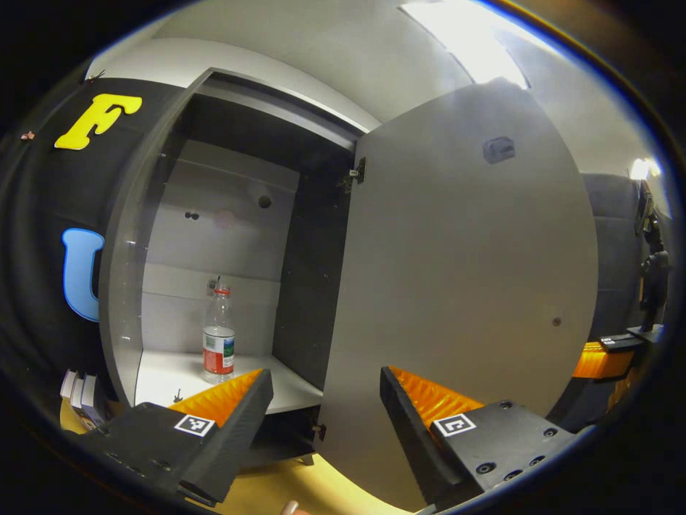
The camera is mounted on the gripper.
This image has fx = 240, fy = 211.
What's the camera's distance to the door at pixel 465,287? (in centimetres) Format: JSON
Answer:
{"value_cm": 22.9}
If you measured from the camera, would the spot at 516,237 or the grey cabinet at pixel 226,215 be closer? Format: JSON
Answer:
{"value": "spot at 516,237"}
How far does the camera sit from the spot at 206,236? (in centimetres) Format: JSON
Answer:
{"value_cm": 50.0}
